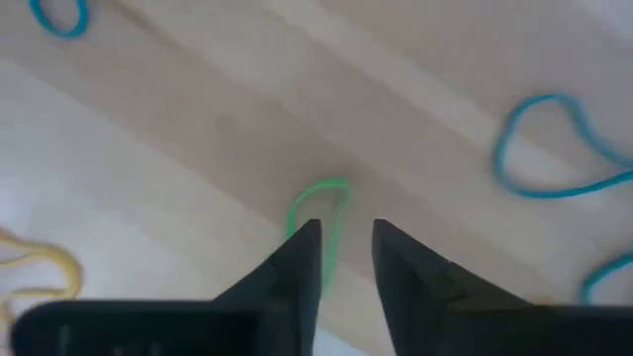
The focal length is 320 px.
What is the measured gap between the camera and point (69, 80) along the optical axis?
15.4cm

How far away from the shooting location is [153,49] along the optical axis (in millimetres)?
144

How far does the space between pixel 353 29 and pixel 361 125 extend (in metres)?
0.04

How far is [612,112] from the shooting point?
12.5cm

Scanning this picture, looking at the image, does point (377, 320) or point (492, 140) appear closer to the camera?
point (492, 140)

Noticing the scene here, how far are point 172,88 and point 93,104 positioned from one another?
44 millimetres

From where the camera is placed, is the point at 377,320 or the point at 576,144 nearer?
the point at 576,144

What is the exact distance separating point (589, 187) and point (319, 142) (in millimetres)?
115

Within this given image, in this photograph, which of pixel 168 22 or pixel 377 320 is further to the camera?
pixel 377 320

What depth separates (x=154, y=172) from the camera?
0.532 ft

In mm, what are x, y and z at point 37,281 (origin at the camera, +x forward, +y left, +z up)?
(196, 172, -64)

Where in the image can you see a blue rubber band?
(58, 15)

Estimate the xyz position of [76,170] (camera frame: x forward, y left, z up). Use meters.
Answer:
(0.168, 0.126, 0.004)

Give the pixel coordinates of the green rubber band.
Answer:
[324,184]

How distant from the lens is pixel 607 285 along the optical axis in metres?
0.14

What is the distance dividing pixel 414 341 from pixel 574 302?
0.434 feet

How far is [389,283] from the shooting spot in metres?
0.08

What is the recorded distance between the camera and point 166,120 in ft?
0.50

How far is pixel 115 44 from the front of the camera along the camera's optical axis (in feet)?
0.48
